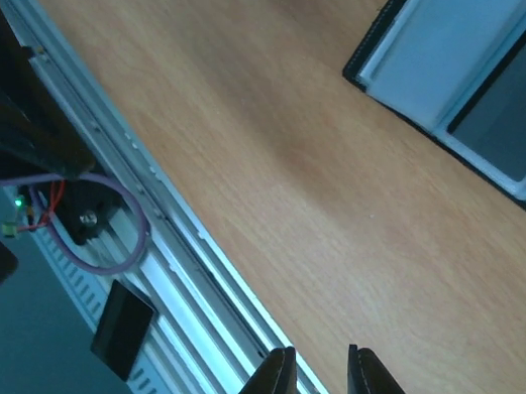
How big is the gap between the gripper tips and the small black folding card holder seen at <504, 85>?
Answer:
203mm
